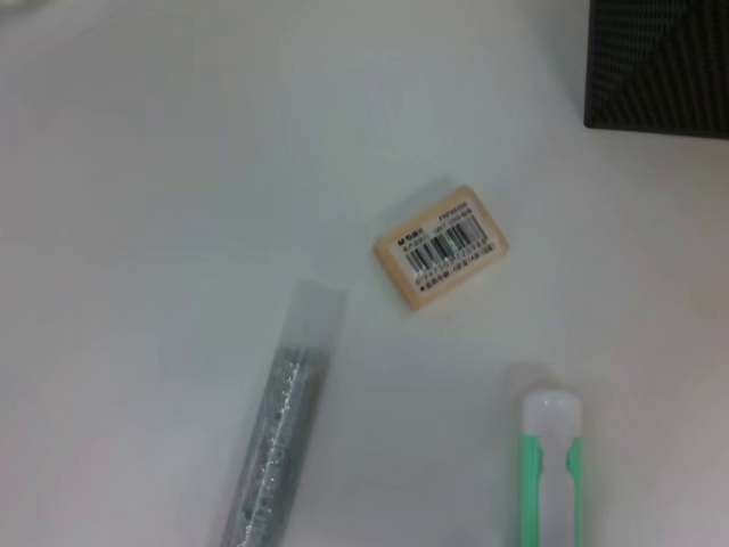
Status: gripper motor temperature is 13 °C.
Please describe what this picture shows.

The picture shows a pale surface holding a tan eraser with a barcode label, a clear narrow tube or packet with dark grey contents, a green and white handheld tool, and part of a black mesh-textured object.

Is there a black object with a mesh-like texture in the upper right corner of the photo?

Yes, a black object with a mesh-like texture is in the upper right corner.

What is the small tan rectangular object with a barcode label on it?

An eraser

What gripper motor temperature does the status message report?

The reported gripper motor temperature is 13 °C.

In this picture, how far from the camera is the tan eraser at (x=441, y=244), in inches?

7 inches

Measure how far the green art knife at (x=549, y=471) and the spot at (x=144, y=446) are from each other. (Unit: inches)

4 inches

